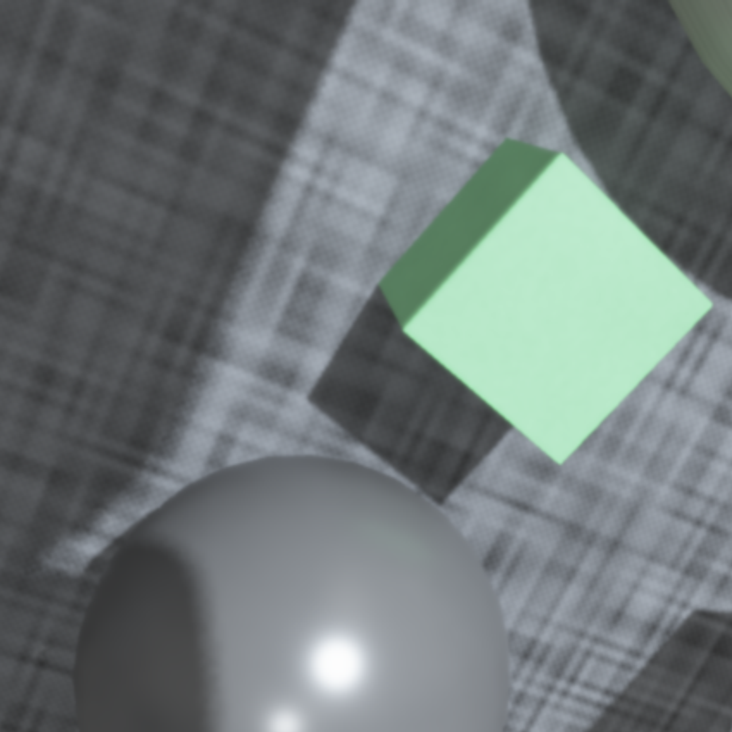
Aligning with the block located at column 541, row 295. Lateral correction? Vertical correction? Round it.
1 cm to the right and 4 cm up to line up with the block located at column 541, row 295.
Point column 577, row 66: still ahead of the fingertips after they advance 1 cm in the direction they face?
Yes.
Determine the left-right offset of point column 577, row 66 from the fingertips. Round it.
2 cm to the right, more or less.
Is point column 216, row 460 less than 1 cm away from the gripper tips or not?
No.
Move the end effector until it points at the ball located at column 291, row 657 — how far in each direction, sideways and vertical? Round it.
Correction is 1 cm to the left and 2 cm up.
